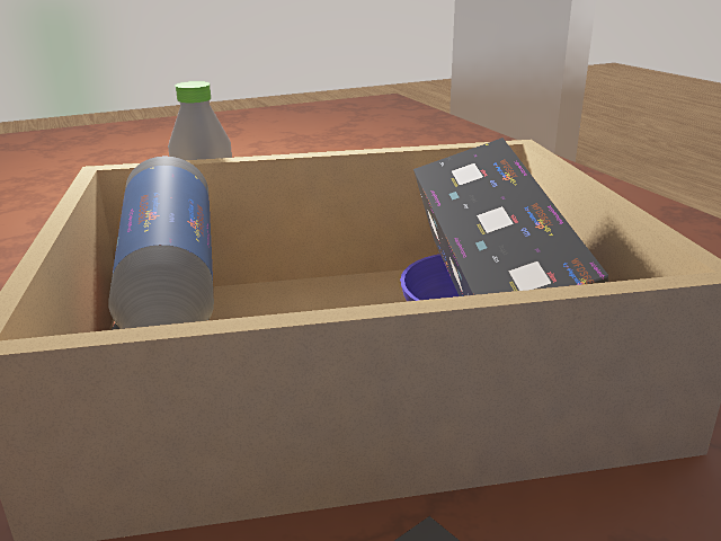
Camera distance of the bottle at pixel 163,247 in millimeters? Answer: Estimated at 411 mm.
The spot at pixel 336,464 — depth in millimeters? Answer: 367 mm, roughly.
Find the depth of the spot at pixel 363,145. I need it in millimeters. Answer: Depth: 1065 mm.
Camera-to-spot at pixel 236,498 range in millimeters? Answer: Approximately 364 mm.
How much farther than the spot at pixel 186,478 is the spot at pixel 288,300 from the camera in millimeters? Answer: Approximately 243 mm.
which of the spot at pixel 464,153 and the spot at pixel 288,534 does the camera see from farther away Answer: Probably the spot at pixel 464,153.
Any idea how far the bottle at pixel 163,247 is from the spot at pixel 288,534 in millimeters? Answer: My estimate is 183 mm.
